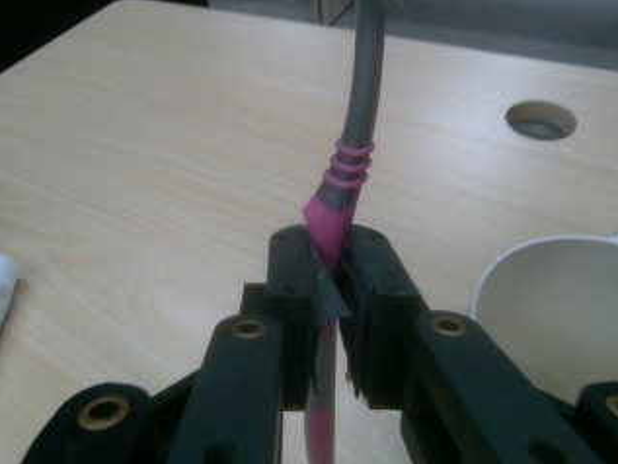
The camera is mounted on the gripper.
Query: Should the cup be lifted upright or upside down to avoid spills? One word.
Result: Upright
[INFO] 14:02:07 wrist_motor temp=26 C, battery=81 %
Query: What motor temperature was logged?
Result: 26 °C
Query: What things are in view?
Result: A gripper, a slim striped object, a white cup, a wooden table, and part of a white object
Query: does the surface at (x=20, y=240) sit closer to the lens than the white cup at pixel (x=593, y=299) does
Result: no
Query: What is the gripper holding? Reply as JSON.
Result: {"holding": "slim grey and pink object"}
